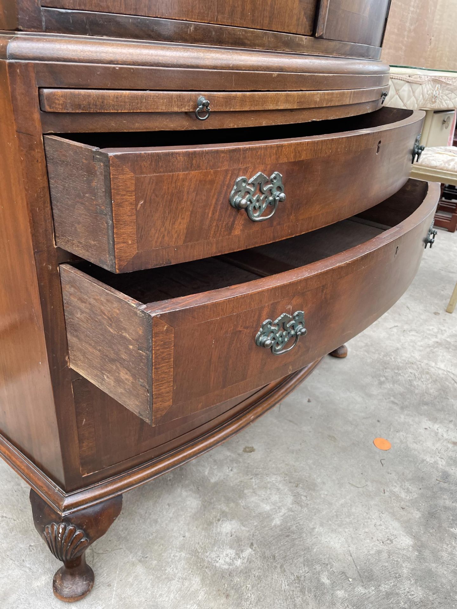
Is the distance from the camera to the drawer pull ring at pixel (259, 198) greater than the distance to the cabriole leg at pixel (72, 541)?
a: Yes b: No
b: No
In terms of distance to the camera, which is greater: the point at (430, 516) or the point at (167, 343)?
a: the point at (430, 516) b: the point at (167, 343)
a: the point at (430, 516)
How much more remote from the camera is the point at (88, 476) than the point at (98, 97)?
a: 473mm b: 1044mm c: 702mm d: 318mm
d: 318mm
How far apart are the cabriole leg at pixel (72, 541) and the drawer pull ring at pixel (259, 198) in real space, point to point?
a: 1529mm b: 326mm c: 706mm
c: 706mm
